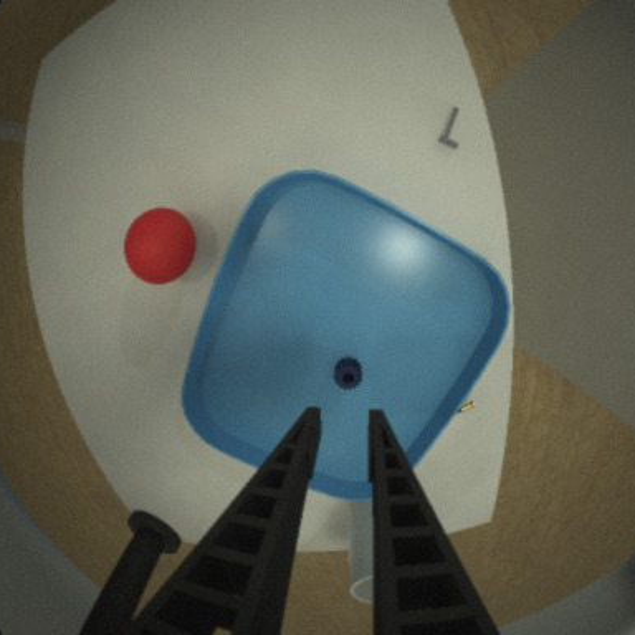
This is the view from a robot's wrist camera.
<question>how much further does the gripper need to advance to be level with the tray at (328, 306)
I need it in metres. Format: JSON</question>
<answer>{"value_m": 0.122}</answer>
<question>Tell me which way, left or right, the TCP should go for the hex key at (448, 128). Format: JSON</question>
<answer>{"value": "right"}</answer>
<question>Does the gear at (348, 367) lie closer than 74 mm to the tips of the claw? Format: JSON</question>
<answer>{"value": false}</answer>
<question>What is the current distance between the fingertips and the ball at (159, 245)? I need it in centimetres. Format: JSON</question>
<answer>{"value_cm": 15.7}</answer>
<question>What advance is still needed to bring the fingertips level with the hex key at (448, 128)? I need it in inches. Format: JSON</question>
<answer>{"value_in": 5.0}</answer>
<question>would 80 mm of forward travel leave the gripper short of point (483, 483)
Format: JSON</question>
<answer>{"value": true}</answer>
